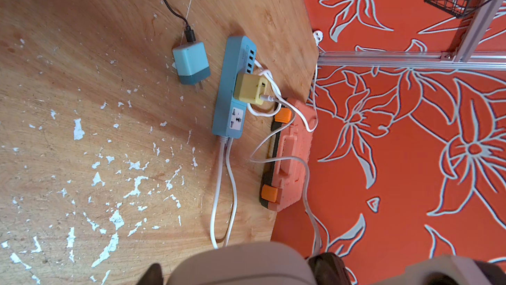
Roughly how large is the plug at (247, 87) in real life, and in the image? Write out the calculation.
Real size ≈ 4.9 cm
Edge pixels: (235, 85), (264, 91)
Size in the image = √((264 − 235)² + (91 − 85)²) = 30 px
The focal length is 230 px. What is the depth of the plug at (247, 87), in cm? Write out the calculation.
Depth = focal length × real size ÷ size in the image = 230 × 4.9 ÷ 30 = 37.6 cm
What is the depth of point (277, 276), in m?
0.071
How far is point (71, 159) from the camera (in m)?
0.228
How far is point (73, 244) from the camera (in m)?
0.243
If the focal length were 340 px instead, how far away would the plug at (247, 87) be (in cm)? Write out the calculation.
Depth = focal length × real size ÷ size in the image = 340 × 4.9 ÷ 30 = 55.5 cm
